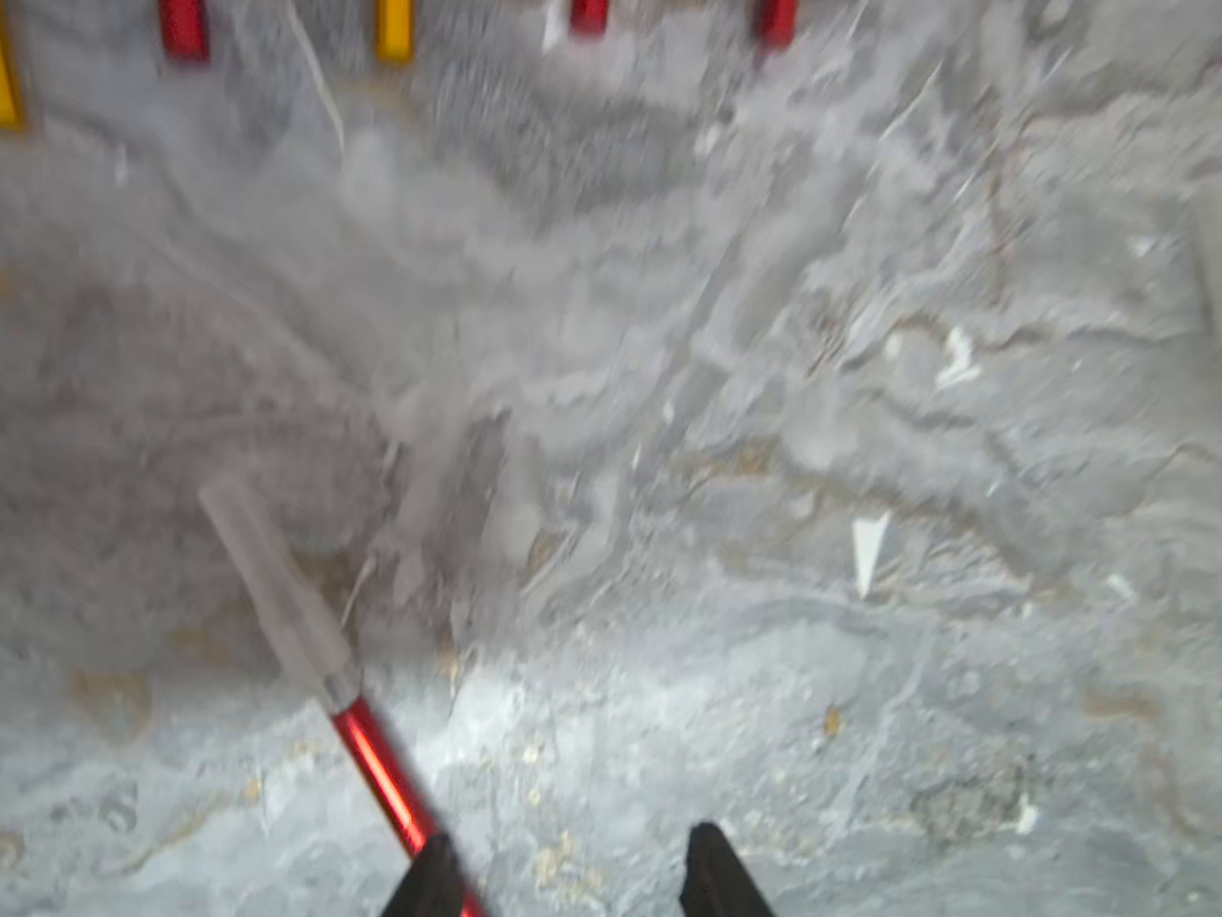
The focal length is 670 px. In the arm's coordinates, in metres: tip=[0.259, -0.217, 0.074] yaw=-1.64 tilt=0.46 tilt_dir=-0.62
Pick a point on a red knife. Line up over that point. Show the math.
Red knife: at (390, 796)
Spot straight below the gripper: (512, 700)
Gap right in the picture ≈ -0.027 m
Gap up in the picture ≈ -0.016 m
Picture right, in the arm's axes = (cos(yaw), sin(yaw)) = (cos(-1.64), sin(-1.64)) = (-0.069, -0.998)
Picture up, in the arm's axes = (-sin(yaw), cos(yaw)) = (0.998, -0.069)
Move = gap right × picture right + gap up × picture up = -0.027 × (-0.069, -0.998) + (-0.016) × (0.998, -0.069) = (-0.014, 0.028) m
Goal = tip + move = (0.259, -0.217) + (-0.014, 0.028) = (0.245, -0.189) m
Length of the move = √((-0.014)² + 0.028²) = 0.031 m
Lined up before moving (within 0.02 m)? 0.031 ≥ 0.02, so no
